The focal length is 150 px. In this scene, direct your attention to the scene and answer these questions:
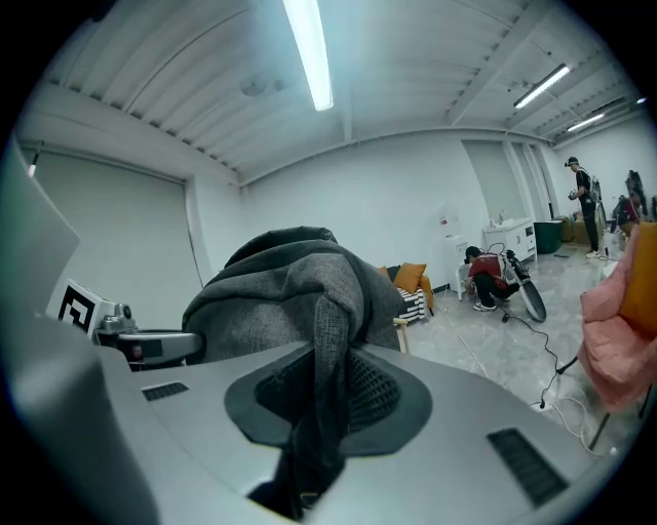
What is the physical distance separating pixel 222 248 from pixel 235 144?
5.528 feet

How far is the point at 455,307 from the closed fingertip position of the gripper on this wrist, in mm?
2817

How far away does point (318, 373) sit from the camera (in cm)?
9.5

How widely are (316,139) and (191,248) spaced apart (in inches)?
107.85

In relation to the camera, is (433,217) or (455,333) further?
(433,217)

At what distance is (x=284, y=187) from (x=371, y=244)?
198.4cm

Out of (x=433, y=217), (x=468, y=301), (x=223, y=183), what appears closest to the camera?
(x=468, y=301)

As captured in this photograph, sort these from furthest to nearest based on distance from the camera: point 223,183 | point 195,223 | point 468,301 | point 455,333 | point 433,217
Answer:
point 433,217
point 223,183
point 468,301
point 195,223
point 455,333

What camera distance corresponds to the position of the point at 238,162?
2321 mm

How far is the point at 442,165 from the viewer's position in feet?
7.98

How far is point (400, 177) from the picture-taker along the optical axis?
2.56 meters

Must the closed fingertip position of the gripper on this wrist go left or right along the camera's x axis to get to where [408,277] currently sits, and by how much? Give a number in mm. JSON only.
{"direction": "right", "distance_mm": 1187}

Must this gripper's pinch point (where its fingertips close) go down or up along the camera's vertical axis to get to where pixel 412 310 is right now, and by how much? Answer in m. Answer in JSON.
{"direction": "down", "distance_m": 0.589}

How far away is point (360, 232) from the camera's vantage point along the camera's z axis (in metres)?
2.74

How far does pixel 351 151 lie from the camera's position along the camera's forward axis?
2609mm

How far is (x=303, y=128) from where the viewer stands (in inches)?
80.36

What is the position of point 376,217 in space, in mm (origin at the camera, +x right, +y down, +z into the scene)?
(837, -835, 2688)

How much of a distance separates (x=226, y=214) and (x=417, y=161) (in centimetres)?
365.9

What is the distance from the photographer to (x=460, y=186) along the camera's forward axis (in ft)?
7.97

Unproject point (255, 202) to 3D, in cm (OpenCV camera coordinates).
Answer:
(-151.5, -125.2, 286.9)

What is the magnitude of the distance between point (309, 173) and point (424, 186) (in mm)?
2214

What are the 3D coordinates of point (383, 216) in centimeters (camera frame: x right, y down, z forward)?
(96.9, -85.5, 267.2)

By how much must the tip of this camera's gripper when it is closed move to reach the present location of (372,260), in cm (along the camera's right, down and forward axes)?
(77.4, -10.9, 266.3)

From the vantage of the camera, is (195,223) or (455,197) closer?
(195,223)

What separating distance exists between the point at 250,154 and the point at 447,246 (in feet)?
12.69

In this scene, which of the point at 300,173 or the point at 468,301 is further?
the point at 300,173

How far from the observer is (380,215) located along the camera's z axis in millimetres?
2677
